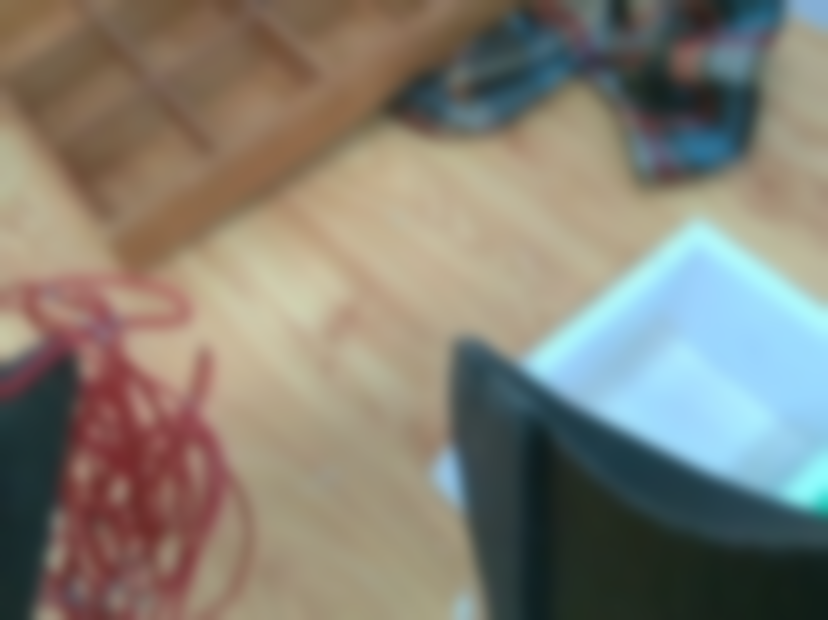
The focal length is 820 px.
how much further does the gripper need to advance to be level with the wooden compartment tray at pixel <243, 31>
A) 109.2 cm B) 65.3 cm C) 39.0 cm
C) 39.0 cm
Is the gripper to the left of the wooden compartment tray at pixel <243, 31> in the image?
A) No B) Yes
A) No
